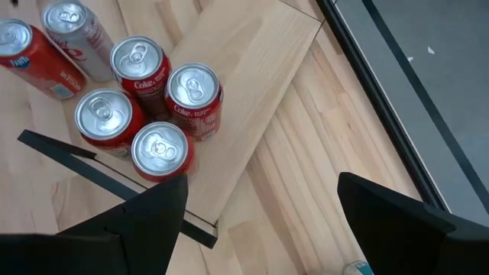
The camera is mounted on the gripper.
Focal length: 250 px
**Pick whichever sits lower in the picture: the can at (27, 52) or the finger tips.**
The finger tips

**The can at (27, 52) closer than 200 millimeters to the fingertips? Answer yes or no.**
No

